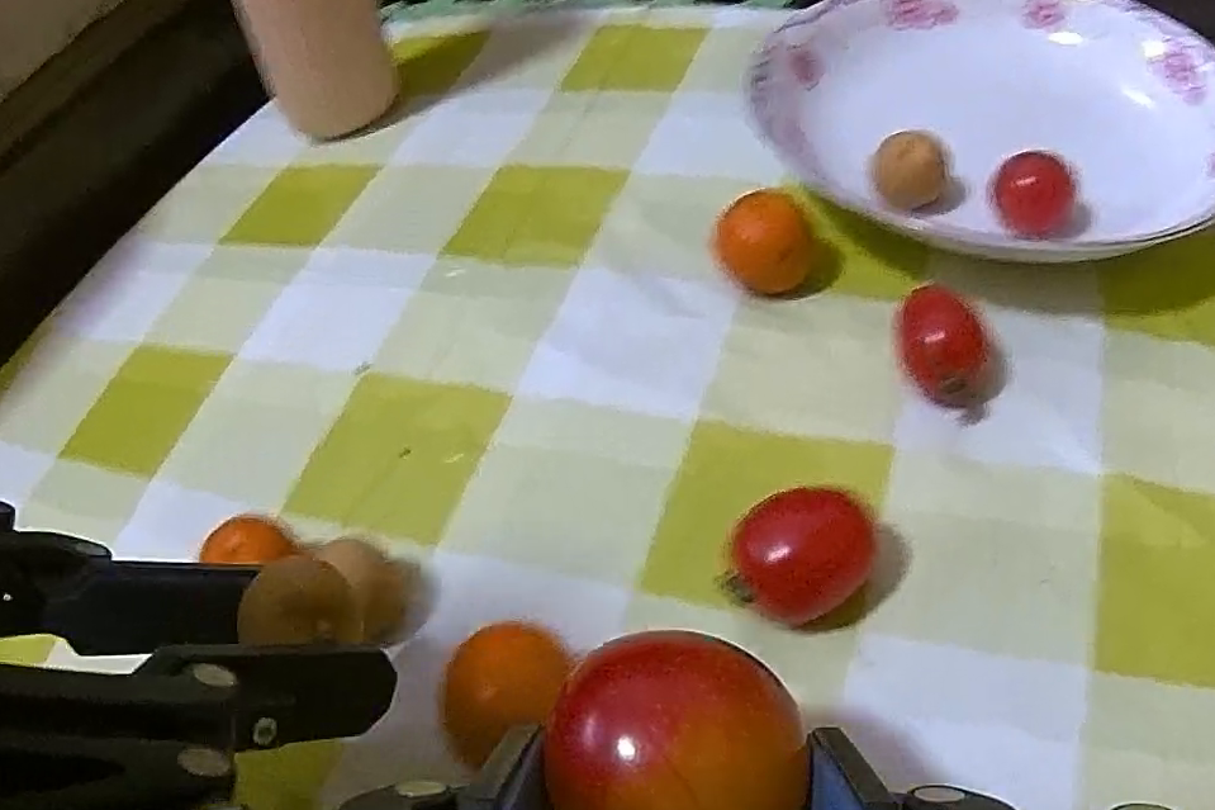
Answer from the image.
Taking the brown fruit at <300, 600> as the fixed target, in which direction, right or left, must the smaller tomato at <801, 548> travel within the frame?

Left.

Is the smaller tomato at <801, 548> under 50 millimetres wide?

Yes.

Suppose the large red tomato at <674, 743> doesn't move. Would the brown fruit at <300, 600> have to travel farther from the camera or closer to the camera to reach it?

Closer.

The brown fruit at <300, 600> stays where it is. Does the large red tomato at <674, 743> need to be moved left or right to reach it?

Left.

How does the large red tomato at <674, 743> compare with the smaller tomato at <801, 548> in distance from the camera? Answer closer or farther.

Closer.

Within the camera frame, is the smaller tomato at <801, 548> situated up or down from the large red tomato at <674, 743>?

Up.

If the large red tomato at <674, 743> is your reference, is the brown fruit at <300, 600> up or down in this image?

Up.

